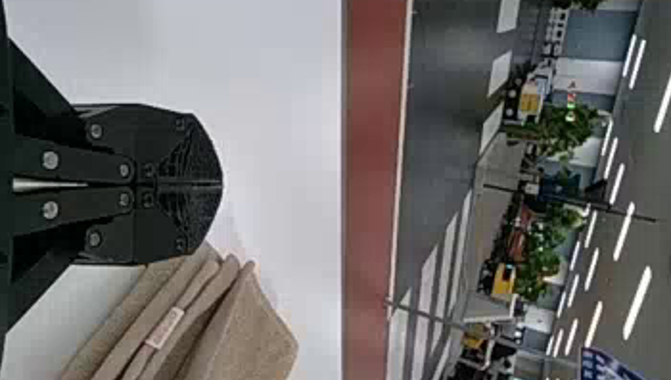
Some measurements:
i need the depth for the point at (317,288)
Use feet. 1.8
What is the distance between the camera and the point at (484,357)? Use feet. 27.0
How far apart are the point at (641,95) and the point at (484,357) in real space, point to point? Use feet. 22.6
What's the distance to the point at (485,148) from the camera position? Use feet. 22.2
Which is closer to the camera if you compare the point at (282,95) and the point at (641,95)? point at (282,95)
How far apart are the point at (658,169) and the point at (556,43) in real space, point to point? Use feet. 25.6
